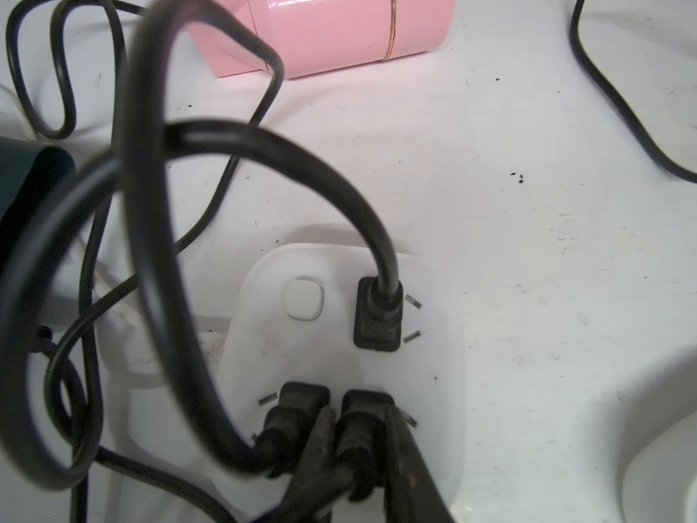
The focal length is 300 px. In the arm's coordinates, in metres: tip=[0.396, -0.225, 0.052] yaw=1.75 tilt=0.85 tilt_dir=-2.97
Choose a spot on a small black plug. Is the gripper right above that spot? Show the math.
Small black plug: at (378, 315)
Going straight down, the gripper lands at: (358, 421)
Gap right in the picture ≈ 0.007 m
Gap up in the picture ≈ 0.032 m
Picture right, in the arm's axes = (cos(yaw), sin(yaw)) = (cos(1.75), sin(1.75)) = (-0.178, 0.984)
Picture up, in the arm's axes = (-sin(yaw), cos(yaw)) = (-0.984, -0.178)
Move = gap right × picture right + gap up × picture up = 0.007 × (-0.178, 0.984) + 0.032 × (-0.984, -0.178) = (-0.033, 0.001) m
New position = tip + move = (0.396, -0.225) + (-0.033, 0.001) = (0.363, -0.224) m
Length of the move = √((-0.033)² + 0.001²) = 0.033 m
Lined up (within 0.02 m)? 0.033 ≥ 0.02, so no
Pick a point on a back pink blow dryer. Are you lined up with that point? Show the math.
Back pink blow dryer: at (326, 34)
Going straight down, the gripper lands at: (358, 421)
Gap right in the picture ≈ -0.018 m
Gap up in the picture ≈ 0.184 m
Picture right, in the arm's axes = (cos(yaw), sin(yaw)) = (cos(1.75), sin(1.75)) = (-0.178, 0.984)
Picture up, in the arm's axes = (-sin(yaw), cos(yaw)) = (-0.984, -0.178)
Move = gap right × picture right + gap up × picture up = -0.018 × (-0.178, 0.984) + 0.184 × (-0.984, -0.178) = (-0.178, -0.050) m
New position = tip + move = (0.396, -0.225) + (-0.178, -0.050) = (0.218, -0.275) m
Length of the move = √((-0.178)² + (-0.050)²) = 0.185 m
Lined up (within 0.02 m)? 0.185 ≥ 0.02, so no
